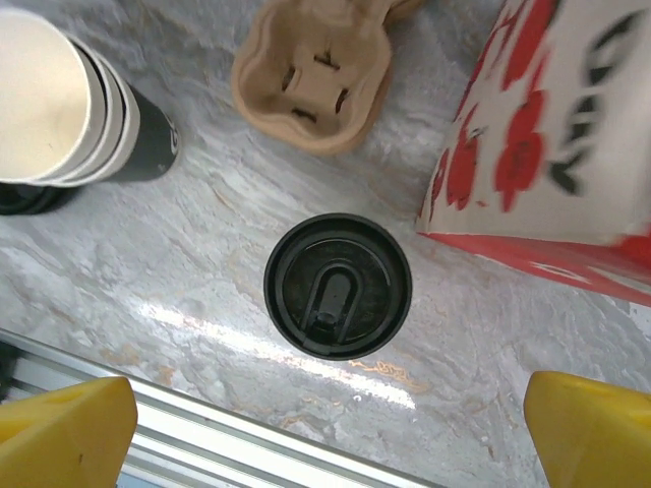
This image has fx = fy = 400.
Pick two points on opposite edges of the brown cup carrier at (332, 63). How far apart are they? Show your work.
Real size ≈ 10.4 cm
Edge pixels: (251, 31), (388, 85)
Size in the image = √((388 − 251)² + (85 − 31)²) = 147 px
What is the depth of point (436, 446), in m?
0.35
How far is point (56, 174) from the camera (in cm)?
21.1
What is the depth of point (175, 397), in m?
0.36
